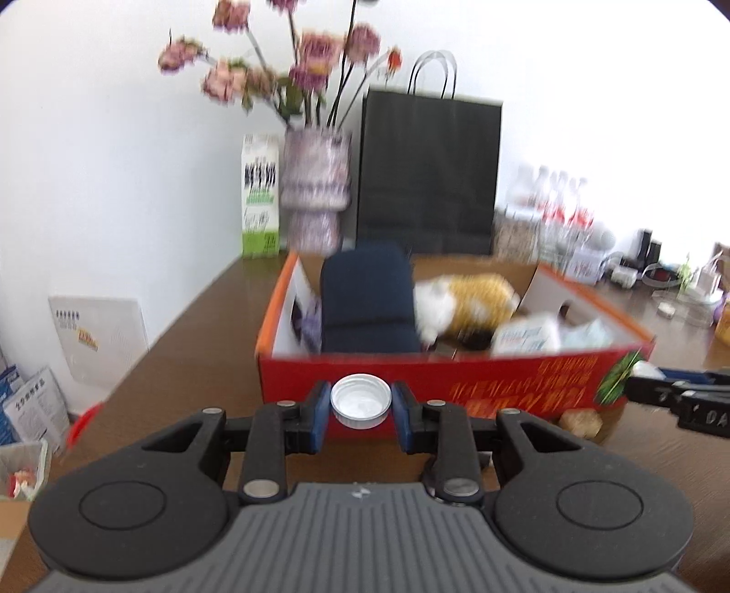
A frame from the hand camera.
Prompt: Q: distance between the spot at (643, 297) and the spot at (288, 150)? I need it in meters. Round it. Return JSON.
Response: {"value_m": 0.81}

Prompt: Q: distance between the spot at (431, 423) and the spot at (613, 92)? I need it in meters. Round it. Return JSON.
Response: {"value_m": 1.00}

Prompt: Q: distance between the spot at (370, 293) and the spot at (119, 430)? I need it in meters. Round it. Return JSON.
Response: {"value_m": 0.23}

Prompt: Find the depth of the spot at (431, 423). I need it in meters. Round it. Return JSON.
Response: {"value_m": 0.10}

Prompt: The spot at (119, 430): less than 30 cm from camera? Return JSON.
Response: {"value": true}

